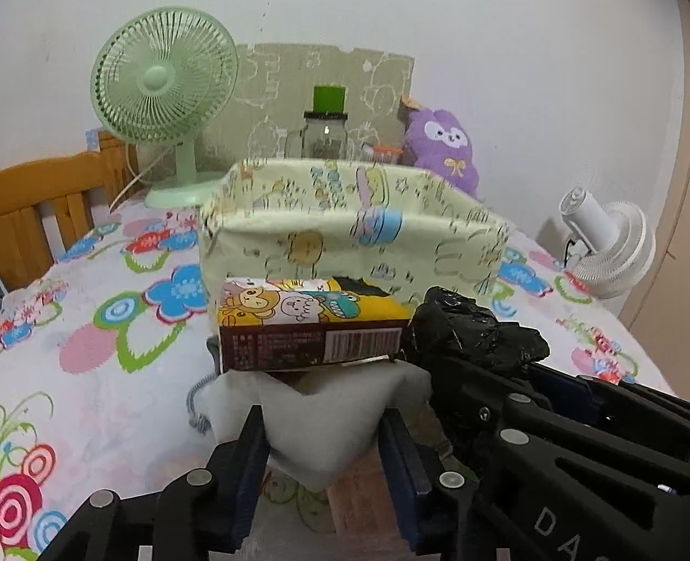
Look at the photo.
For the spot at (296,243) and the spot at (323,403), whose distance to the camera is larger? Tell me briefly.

I'd go with the spot at (296,243).

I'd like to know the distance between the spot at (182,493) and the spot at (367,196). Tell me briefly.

They're about 308 mm apart.

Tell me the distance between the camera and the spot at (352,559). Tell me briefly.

Somewhere near 102 mm.

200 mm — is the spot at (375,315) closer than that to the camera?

yes

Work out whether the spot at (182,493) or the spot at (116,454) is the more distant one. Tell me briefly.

The spot at (116,454) is further.

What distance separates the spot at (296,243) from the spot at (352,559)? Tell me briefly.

Looks like 160 mm.

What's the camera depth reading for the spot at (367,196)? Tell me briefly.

It's roughly 330 mm from the lens.

